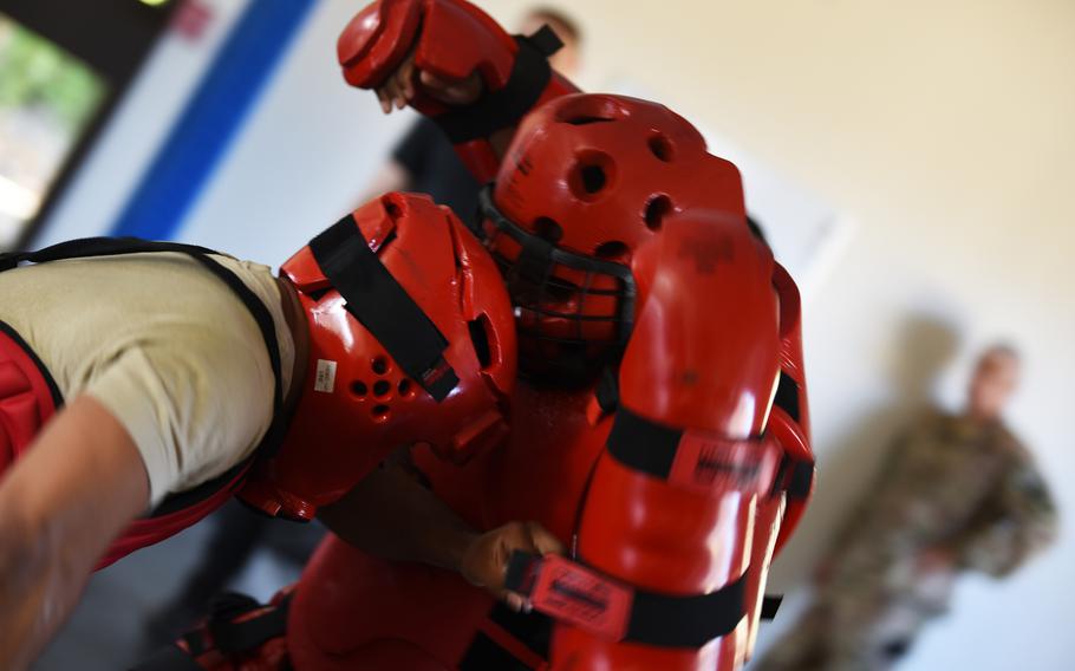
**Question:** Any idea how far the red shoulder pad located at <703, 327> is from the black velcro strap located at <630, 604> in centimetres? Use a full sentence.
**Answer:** The distance of the red shoulder pad located at <703, 327> from the black velcro strap located at <630, 604> is about 24.8 cm.

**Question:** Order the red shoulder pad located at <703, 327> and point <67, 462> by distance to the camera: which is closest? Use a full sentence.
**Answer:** Of the red shoulder pad located at <703, 327> and point <67, 462>, the camera is closer to point <67, 462>.

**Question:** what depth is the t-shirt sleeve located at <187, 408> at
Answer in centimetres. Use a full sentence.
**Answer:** The depth of the t-shirt sleeve located at <187, 408> is 95.4 cm.

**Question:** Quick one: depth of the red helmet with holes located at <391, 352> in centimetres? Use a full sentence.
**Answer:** The depth of the red helmet with holes located at <391, 352> is 116.7 cm.

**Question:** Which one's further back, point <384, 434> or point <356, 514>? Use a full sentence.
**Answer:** Checking point <384, 434> against point <356, 514>, the farther from the camera turns out to be point <356, 514>.

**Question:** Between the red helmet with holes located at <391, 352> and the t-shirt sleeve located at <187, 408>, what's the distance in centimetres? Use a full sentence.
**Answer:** The actual distance between the red helmet with holes located at <391, 352> and the t-shirt sleeve located at <187, 408> is close to 25.3 cm.

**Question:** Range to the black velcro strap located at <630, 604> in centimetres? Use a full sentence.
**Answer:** In this image, the depth of the black velcro strap located at <630, 604> is roughly 108.4 cm.

